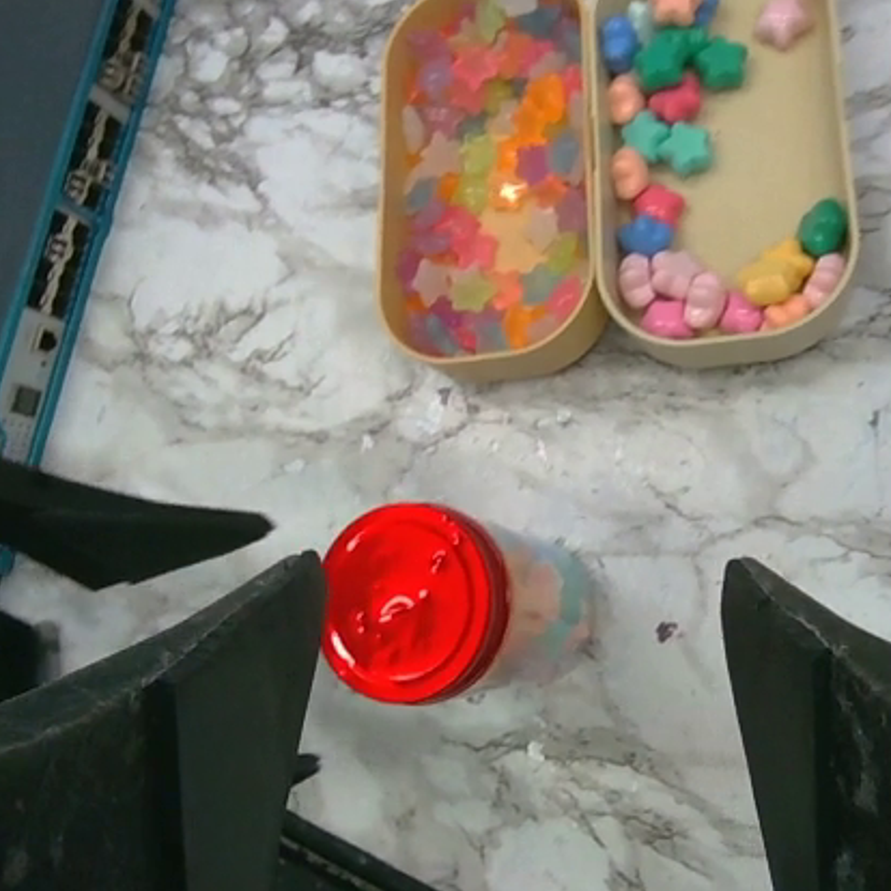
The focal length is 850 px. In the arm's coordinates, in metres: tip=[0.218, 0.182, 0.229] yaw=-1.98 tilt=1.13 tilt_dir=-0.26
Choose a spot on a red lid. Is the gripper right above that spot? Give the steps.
Red lid: at (418, 573)
Where the gripper would land: (705, 631)
Error right in the picture ≈ -0.069 m
Error up in the picture ≈ 0.015 m
Picture right, in the arm's axes = (cos(yaw), sin(yaw)) = (cos(-1.98), sin(-1.98)) = (-0.398, -0.917)
Picture up, in the arm's axes = (-sin(yaw), cos(yaw)) = (0.917, -0.398)
Move = error right × picture right + error up × picture up = -0.069 × (-0.398, -0.917) + 0.015 × (0.917, -0.398) = (0.041, 0.057) m
New position = tip + move = (0.218, 0.182) + (0.041, 0.057) = (0.259, 0.239) m
Distance to move = √(0.041² + 0.057²) = 0.070 m
Lined up (within 0.02 m)? 0.070 ≥ 0.02, so no
